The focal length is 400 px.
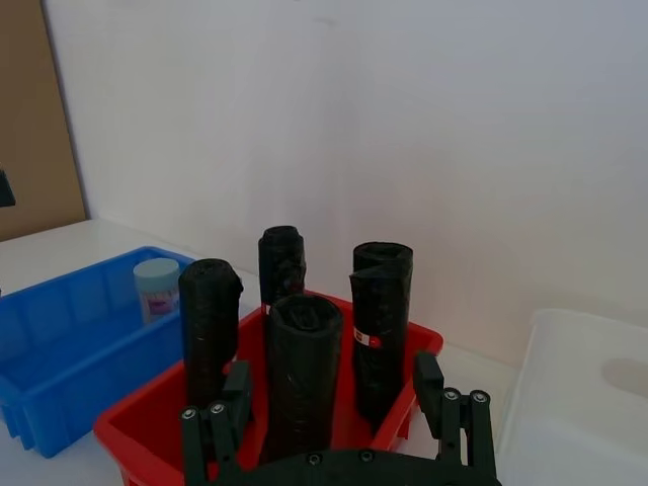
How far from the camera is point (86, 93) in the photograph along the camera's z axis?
712 millimetres

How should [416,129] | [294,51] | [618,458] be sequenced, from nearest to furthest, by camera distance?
[618,458], [416,129], [294,51]

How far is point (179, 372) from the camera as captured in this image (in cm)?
31.5

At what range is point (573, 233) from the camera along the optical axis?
0.370m

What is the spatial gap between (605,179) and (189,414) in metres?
0.375

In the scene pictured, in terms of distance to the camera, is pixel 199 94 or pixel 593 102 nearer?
pixel 593 102

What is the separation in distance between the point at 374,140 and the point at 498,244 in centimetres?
17.5

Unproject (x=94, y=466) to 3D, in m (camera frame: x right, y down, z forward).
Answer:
(-0.180, 0.176, 0.312)

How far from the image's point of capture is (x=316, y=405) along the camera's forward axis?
0.756 ft

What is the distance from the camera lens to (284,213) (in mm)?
556

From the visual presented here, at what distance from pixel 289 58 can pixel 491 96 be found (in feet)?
0.784

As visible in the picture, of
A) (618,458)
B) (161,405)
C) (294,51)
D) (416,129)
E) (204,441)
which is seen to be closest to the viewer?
(204,441)

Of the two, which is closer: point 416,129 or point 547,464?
point 547,464

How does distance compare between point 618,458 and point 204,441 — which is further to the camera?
point 618,458

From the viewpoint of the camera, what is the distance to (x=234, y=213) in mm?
610

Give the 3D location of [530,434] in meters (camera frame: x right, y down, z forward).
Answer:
(0.178, 0.164, 0.339)

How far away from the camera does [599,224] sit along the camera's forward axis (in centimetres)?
35.6

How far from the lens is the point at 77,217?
0.816 metres

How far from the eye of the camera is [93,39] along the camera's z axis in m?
0.655

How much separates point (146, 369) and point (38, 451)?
3.80 inches

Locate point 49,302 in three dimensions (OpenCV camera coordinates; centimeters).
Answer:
(-30.3, 6.5, 43.8)

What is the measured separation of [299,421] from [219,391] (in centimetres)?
8.8

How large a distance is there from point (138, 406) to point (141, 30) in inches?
21.70
